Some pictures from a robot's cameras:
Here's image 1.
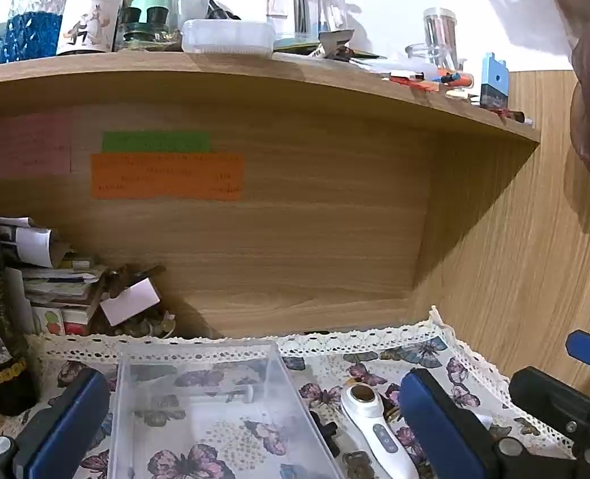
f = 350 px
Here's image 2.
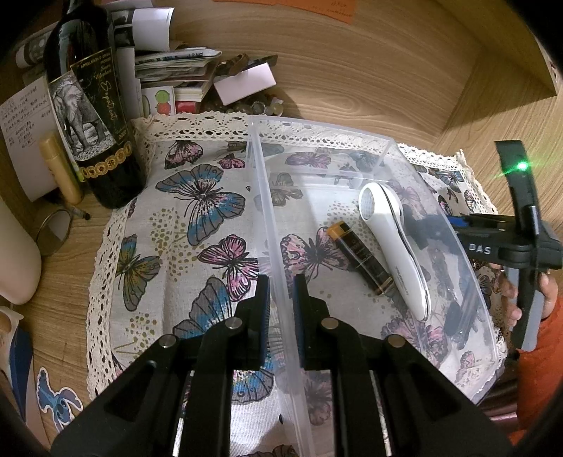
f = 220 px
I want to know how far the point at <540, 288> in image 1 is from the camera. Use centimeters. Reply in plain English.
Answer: Looks like 35.0 centimeters.
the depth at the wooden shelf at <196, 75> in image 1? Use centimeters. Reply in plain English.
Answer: Somewhere near 23.8 centimeters.
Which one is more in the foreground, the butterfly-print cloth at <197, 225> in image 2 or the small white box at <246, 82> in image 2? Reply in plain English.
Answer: The butterfly-print cloth sits closer.
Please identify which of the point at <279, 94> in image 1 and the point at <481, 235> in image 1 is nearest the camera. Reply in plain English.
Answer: The closer one is the point at <279, 94> in image 1.
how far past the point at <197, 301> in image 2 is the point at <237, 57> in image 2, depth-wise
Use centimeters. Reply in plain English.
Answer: About 6.2 centimeters.
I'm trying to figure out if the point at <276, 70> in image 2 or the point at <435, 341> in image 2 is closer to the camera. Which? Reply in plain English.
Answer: the point at <435, 341> in image 2
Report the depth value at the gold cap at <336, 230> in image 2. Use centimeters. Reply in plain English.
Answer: Close to 19.4 centimeters.
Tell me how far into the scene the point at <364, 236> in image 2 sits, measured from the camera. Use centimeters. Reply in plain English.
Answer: 21.3 centimeters.
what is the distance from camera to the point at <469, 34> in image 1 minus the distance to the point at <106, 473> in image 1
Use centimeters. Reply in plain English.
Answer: 21.4 centimeters more distance.
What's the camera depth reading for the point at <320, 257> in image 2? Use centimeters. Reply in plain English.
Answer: Its depth is about 18.9 centimeters.
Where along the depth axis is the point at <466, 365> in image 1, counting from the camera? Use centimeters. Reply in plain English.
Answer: It's about 44.9 centimeters away.
